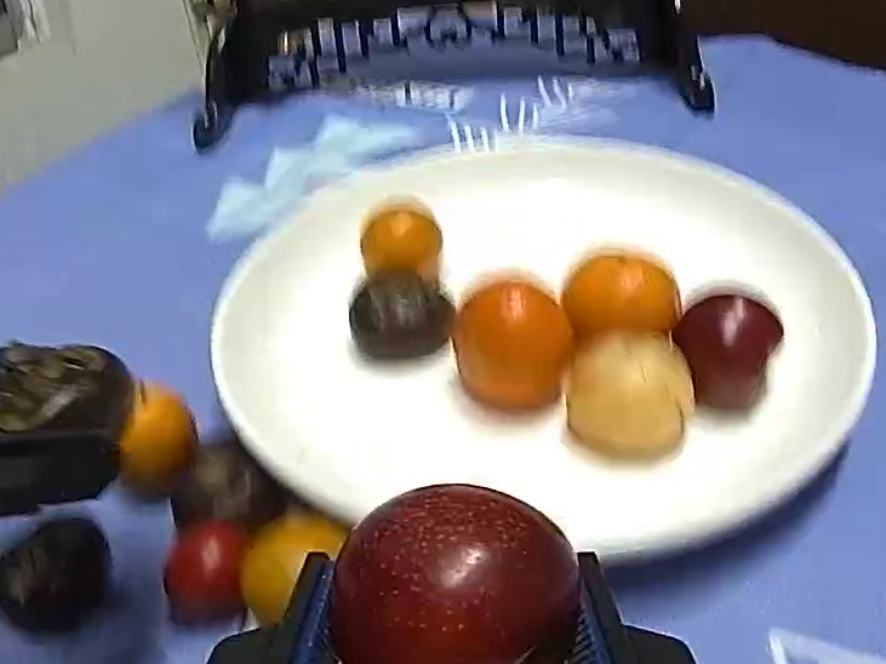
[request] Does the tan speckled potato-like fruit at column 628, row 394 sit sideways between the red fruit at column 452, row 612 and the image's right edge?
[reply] Yes.
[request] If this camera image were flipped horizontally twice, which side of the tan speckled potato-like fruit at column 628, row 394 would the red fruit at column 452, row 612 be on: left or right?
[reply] Left.
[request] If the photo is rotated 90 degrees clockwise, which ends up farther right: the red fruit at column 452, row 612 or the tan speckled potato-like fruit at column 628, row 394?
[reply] The tan speckled potato-like fruit.
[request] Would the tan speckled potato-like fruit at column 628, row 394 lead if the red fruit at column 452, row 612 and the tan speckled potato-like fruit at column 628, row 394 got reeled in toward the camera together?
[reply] No.
